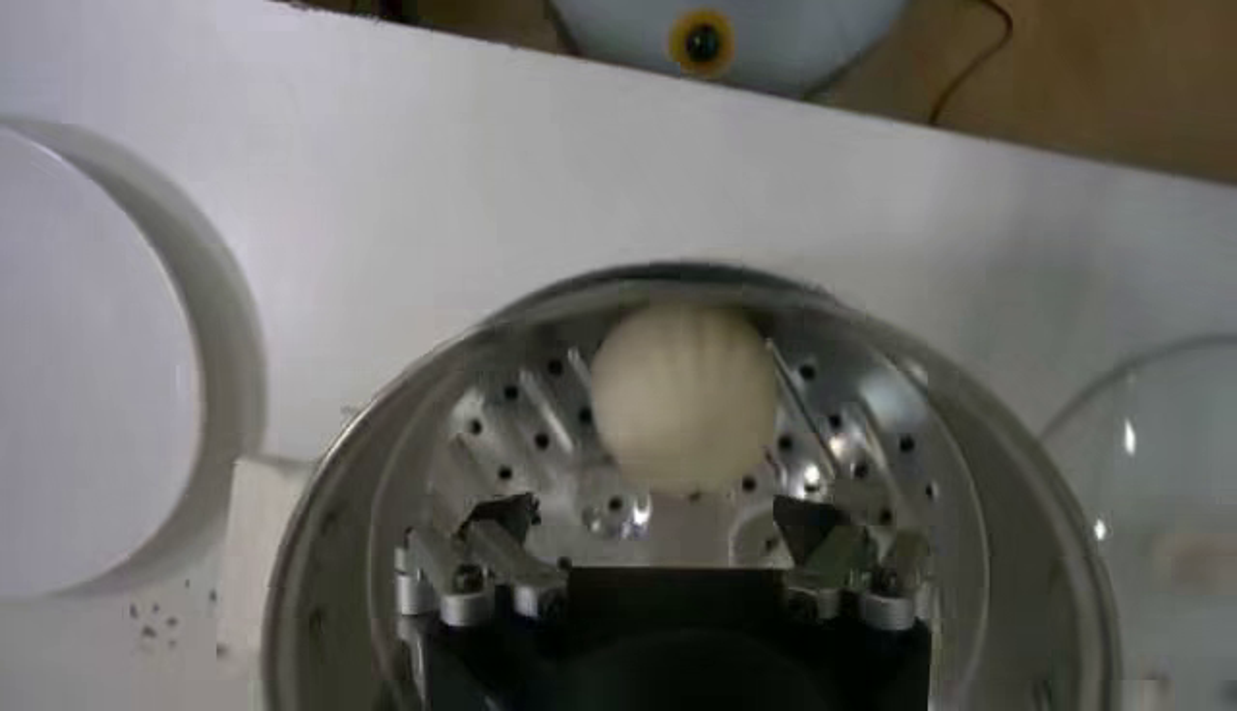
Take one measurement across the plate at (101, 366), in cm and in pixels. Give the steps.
Physical size ≈ 25.6 cm
Edges: (102, 192), (102, 572)
Apparent size = 572 - 192 = 380 px
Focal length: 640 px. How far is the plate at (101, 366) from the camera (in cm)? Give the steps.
Depth = focal length · physical size / apparent size = 640 · 25.6 / 380 = 43.1 cm
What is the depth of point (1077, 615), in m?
0.220
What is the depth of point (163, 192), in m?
0.412
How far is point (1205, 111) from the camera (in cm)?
106.1
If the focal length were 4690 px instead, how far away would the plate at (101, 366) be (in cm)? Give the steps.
Depth = focal length · physical size / apparent size = 4690 · 25.6 / 380 = 316.0 cm
